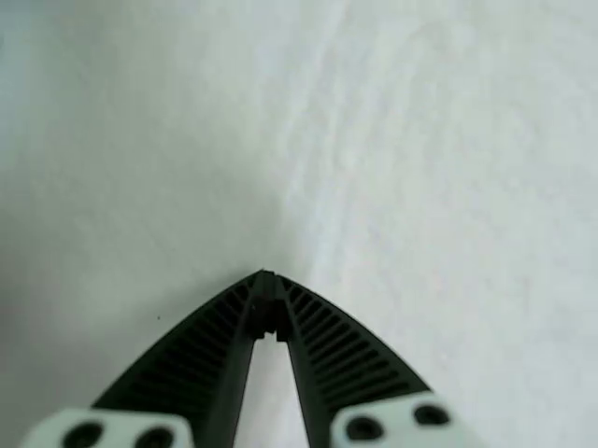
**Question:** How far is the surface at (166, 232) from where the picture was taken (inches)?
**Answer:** About 5.2in.

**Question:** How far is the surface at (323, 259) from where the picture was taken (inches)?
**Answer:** About 5.1in.

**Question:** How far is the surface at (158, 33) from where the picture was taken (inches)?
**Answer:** About 5.0in.

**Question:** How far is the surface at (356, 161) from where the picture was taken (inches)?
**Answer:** About 4.9in.

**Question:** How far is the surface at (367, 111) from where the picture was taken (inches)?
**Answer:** About 4.9in.

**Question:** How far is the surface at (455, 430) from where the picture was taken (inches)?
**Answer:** About 2.9in.

